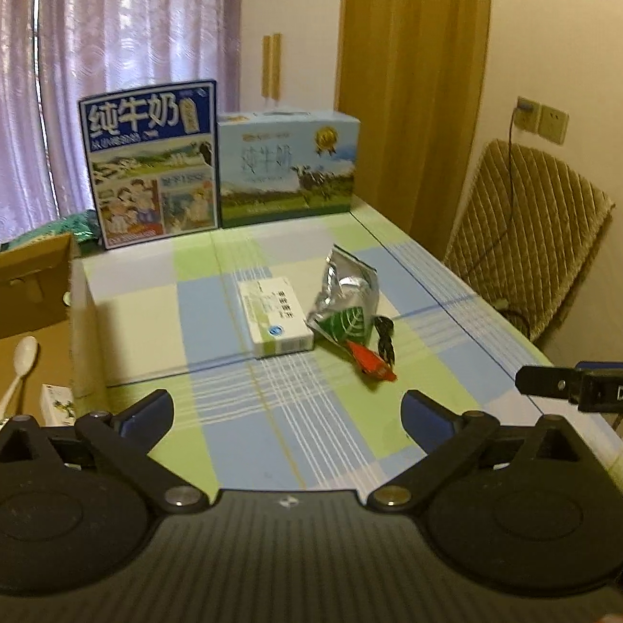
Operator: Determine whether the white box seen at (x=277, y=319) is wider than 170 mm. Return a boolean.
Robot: false
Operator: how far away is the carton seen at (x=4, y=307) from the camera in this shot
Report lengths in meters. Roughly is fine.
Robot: I'd say 0.37 m.
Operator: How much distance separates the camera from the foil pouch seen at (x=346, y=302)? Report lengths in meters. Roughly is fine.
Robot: That's 0.43 m.
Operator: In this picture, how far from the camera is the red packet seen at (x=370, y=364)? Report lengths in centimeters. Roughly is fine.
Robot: Roughly 36 cm.
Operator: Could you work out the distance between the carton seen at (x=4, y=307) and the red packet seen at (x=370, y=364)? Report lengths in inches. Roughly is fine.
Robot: Around 19 in.
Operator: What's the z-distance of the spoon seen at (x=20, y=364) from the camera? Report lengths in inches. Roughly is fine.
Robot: Maybe 14 in.
